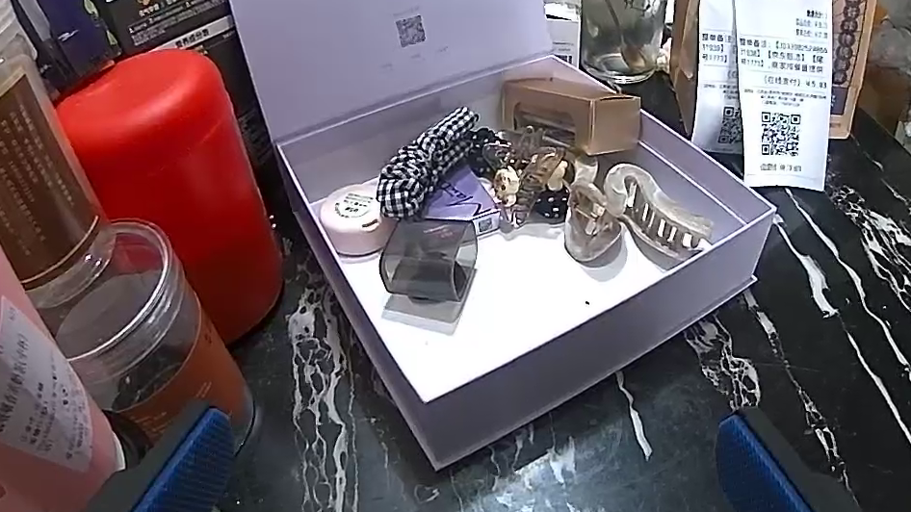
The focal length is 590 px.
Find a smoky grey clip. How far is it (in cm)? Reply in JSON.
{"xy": [429, 263], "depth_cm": 31.3}
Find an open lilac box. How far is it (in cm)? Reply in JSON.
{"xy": [569, 366], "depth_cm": 26.6}
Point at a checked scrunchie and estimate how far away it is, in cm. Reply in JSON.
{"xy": [417, 153], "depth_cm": 35.6}
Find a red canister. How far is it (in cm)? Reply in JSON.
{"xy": [164, 184], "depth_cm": 24.5}
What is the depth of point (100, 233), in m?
0.213
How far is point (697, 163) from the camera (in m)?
0.346
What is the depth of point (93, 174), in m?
0.223
